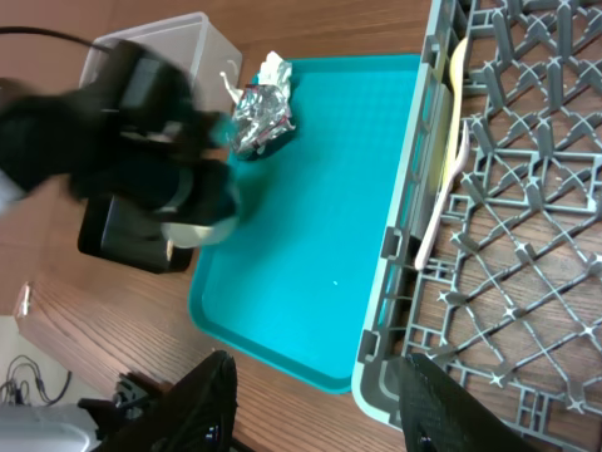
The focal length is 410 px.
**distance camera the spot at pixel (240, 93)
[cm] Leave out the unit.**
58.2

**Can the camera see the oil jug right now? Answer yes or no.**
No.

